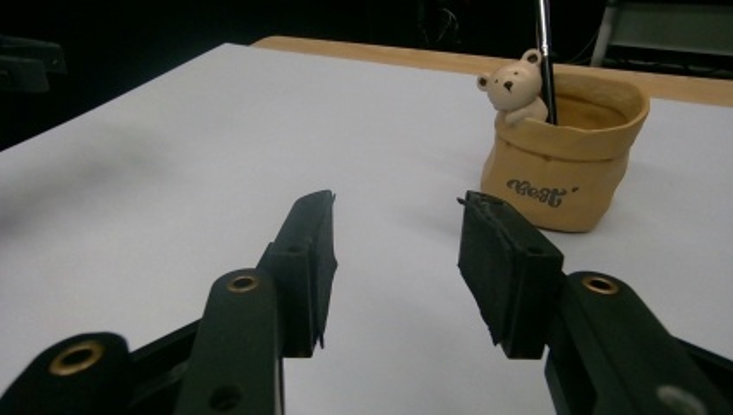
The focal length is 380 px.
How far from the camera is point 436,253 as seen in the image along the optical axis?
24.5 centimetres

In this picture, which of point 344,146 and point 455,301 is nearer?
point 455,301

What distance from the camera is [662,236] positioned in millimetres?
227

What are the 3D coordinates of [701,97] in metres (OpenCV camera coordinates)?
(0.325, -0.106, 0.361)

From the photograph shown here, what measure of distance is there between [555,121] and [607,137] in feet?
0.111

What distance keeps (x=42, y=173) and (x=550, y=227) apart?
1.652ft

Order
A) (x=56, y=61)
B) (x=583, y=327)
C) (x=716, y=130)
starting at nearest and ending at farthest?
(x=583, y=327), (x=716, y=130), (x=56, y=61)

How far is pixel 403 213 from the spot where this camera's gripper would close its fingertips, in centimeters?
16.7

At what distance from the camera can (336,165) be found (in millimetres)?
337

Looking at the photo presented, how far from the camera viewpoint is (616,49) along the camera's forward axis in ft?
4.910

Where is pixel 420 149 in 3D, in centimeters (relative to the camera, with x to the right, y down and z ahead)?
(4.9, -5.1, 33.4)

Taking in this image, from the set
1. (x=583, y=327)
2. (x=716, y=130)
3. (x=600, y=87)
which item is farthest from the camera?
(x=716, y=130)

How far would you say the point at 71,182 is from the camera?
15.19 inches

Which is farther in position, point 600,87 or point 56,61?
point 56,61

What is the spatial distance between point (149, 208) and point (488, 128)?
0.314 metres

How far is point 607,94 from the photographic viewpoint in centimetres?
22.6

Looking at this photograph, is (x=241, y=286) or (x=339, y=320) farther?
(x=339, y=320)

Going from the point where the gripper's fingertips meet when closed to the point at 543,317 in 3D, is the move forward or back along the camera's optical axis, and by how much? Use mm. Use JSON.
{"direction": "back", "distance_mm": 36}

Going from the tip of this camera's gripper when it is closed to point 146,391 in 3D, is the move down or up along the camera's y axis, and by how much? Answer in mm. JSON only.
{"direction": "down", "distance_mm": 23}

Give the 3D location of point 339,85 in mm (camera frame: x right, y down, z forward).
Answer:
(-32, -149, 459)

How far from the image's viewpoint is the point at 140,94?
535 millimetres

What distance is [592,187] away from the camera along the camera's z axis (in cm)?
21.0

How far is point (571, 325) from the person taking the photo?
65mm

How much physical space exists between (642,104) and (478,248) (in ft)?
0.573

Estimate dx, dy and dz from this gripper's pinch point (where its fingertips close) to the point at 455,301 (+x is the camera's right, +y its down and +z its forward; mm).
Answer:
(43, 48, 104)

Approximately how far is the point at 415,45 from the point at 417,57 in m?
1.312

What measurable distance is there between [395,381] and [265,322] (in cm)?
15.0
